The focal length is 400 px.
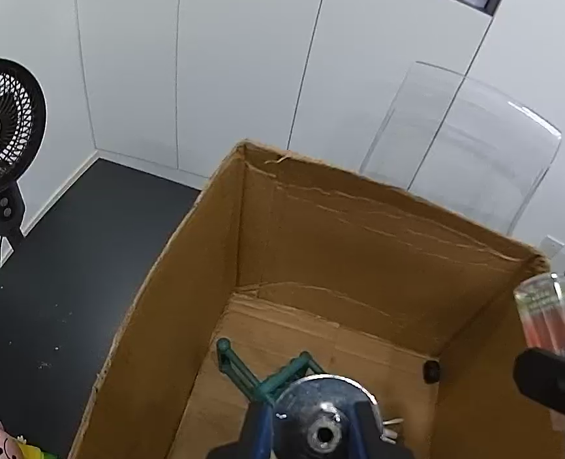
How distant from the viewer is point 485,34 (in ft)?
2.80

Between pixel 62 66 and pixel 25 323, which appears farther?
pixel 62 66

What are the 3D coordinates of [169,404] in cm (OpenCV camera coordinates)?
(-9.8, 14.3, 30.3)

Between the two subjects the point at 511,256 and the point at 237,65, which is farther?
the point at 237,65

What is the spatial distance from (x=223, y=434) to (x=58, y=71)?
4.374 feet

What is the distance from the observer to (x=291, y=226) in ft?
1.23

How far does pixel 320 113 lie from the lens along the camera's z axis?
3.849 ft

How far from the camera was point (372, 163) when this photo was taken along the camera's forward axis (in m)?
1.07

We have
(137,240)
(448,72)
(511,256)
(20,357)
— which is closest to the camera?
(511,256)

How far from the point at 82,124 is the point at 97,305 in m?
1.19

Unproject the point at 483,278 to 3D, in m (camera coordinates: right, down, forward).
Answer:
(0.186, 0.040, 0.336)

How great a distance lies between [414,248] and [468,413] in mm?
168

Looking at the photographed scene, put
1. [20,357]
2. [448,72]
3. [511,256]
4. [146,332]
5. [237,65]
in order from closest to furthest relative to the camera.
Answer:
[146,332] → [511,256] → [20,357] → [448,72] → [237,65]

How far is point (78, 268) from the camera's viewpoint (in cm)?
47.2

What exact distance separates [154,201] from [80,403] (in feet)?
0.99

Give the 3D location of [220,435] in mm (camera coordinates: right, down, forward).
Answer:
(-64, 200, 352)

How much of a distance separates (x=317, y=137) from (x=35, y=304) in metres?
0.98

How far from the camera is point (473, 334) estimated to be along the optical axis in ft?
1.20

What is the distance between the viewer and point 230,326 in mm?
434

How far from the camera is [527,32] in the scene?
802 mm

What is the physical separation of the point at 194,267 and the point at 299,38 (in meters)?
0.89

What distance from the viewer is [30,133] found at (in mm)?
580

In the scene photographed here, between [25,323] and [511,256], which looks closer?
[511,256]
